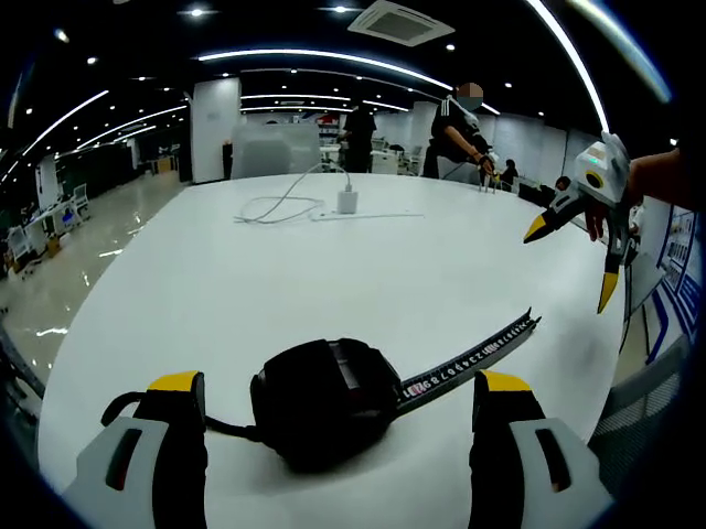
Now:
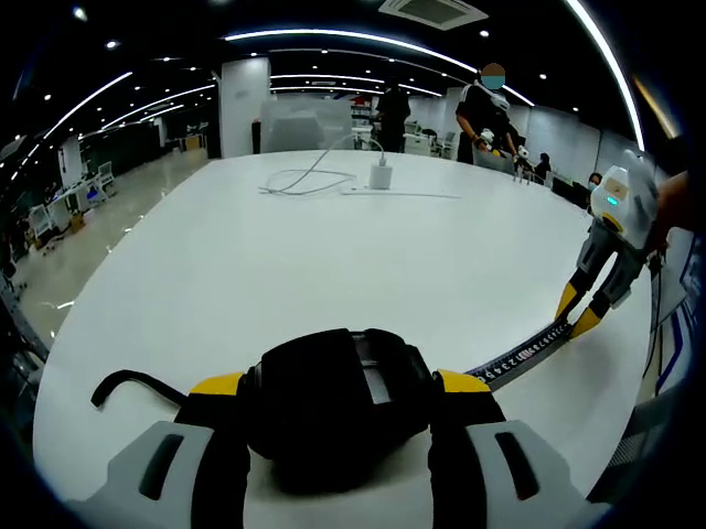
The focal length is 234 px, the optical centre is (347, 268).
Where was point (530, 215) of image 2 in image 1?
[493, 224]
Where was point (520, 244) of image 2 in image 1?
[482, 254]
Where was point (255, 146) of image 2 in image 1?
[226, 168]
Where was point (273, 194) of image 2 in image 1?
[248, 223]
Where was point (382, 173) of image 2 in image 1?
[348, 198]
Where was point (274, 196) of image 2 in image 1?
[249, 225]
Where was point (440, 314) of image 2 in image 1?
[406, 325]
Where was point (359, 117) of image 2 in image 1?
[326, 135]
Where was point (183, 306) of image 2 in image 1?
[179, 333]
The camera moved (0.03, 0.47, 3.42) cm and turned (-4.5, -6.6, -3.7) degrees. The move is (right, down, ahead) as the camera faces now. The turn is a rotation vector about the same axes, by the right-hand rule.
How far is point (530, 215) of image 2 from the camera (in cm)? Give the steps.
In image 1: (493, 224)
Lens distortion: too large to triangulate
Depth ≈ 50.5 cm
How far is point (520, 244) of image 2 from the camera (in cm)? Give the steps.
In image 1: (482, 254)
Lens distortion: too large to triangulate
Depth ≈ 34.6 cm
